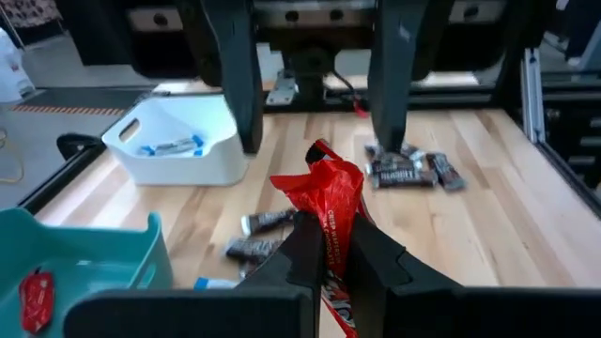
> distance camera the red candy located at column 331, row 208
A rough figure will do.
0.09 m
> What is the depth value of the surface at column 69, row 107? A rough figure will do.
2.86 m
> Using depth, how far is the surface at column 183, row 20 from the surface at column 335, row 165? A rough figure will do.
0.09 m
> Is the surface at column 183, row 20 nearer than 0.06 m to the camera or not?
No
